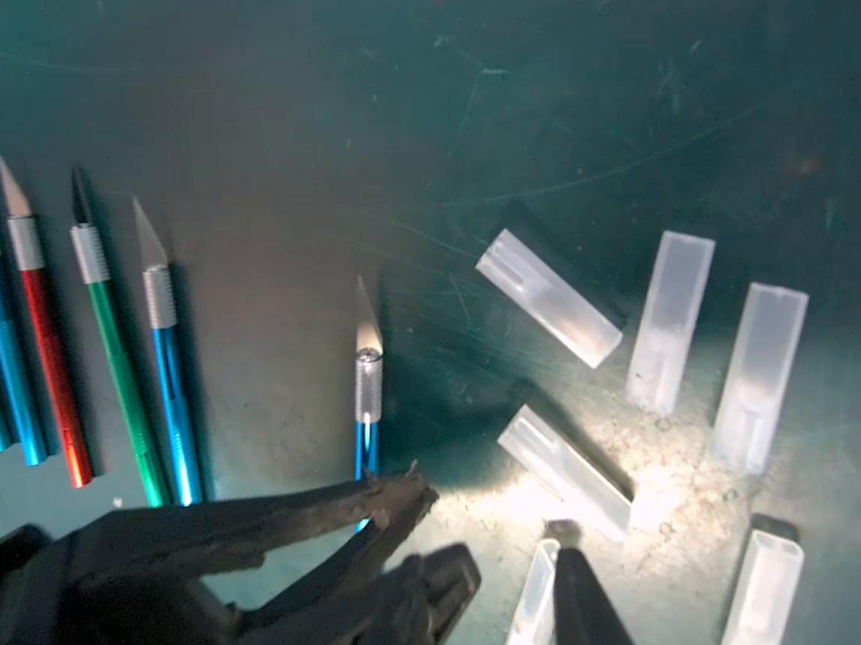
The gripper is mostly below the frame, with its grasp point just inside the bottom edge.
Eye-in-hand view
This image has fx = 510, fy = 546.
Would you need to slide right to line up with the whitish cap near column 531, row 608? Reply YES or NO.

YES

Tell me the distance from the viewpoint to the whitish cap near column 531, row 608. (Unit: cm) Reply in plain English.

Seen from the camera, the whitish cap near column 531, row 608 lies at a depth of 15.2 centimeters.

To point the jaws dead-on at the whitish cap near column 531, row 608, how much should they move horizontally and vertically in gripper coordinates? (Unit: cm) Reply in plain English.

To center the whitish cap near column 531, row 608 on the tool axis, the gripper moves 1.4 centimeters to the right and 5.7 centimeters down.

